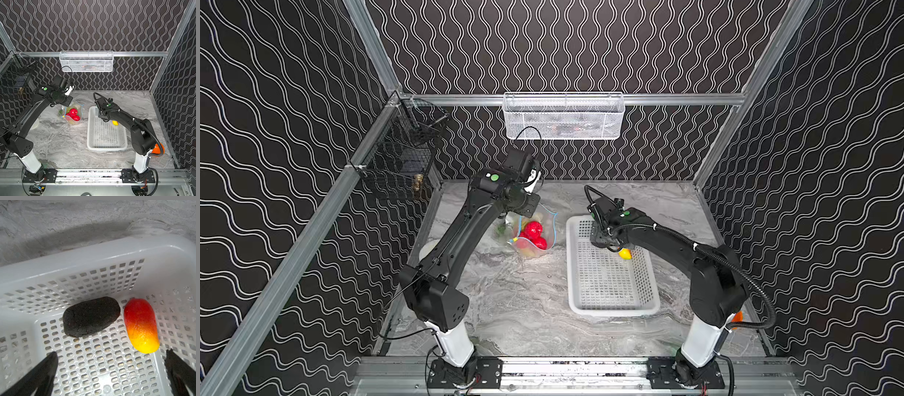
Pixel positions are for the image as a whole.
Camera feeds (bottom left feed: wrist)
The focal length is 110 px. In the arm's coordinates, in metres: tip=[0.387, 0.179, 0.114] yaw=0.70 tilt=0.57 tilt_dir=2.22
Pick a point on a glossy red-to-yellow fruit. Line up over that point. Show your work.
Glossy red-to-yellow fruit: pixel (140, 323)
Spot straight below the gripper: (109, 331)
Gap right in the image ≈ 0.043 m
Gap up in the image ≈ 0.019 m
Image right, in the arm's axes = (cos(yaw), sin(yaw)) = (cos(0.70), sin(0.70)) = (0.765, 0.644)
Image up, in the arm's axes = (-sin(yaw), cos(yaw)) = (-0.644, 0.765)
Move = gap right × image right + gap up × image up = 0.043 × (0.765, 0.644) + 0.019 × (-0.644, 0.765) = (0.021, 0.042) m
New position = tip + move = (0.387, 0.179) + (0.021, 0.042) = (0.408, 0.221) m
Distance to move = √(0.021² + 0.042²) = 0.047 m
Lined up already (within 0.02 m)? 0.047 ≥ 0.02, so no
